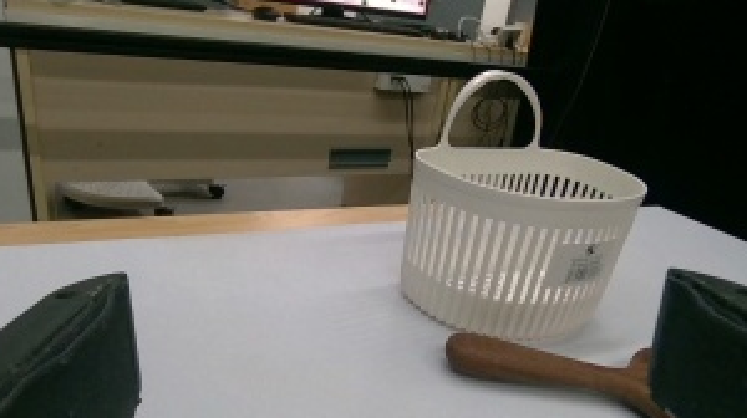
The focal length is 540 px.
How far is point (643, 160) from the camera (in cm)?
117.1
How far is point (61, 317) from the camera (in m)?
0.074
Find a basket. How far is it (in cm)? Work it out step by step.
Pixel: (521, 212)
Endpoints: (414, 171), (616, 257)
Size in pixels = √((616 - 414)² + (257 - 171)²) = 220 px
True size ≈ 13.9 cm
Depth = focal length × true size / size in pixels = 540 × 13.9 / 220 = 34.1 cm
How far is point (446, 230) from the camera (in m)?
0.340
